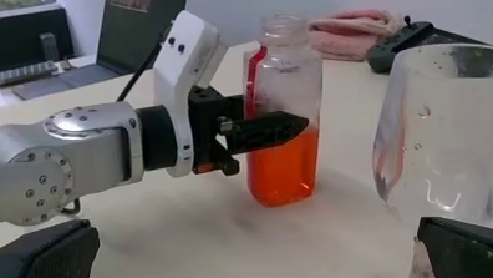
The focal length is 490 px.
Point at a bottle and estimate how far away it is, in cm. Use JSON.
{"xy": [285, 70], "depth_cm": 36.2}
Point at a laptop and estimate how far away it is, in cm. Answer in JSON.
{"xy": [140, 8], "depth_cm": 99.4}
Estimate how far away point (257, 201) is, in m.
0.436
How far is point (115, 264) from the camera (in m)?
0.381
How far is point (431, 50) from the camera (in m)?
0.235
